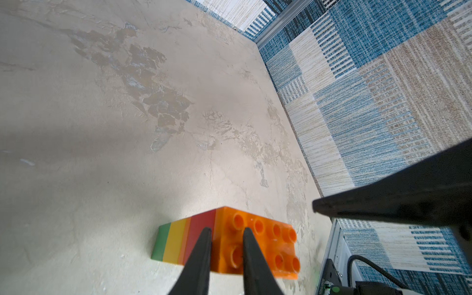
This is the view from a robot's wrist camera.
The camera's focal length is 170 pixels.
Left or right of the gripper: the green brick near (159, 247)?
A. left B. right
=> A
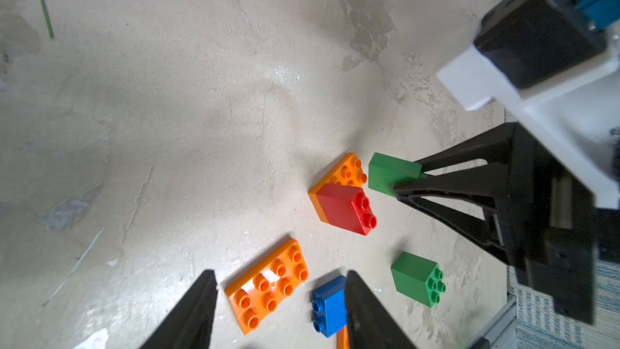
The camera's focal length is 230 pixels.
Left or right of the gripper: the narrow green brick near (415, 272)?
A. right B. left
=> A
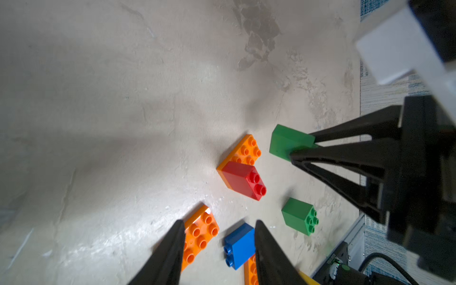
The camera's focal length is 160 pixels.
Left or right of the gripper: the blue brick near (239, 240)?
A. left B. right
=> B
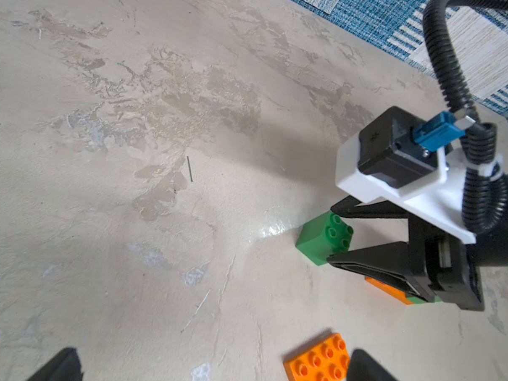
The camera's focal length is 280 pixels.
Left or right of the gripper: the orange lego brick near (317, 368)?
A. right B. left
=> A
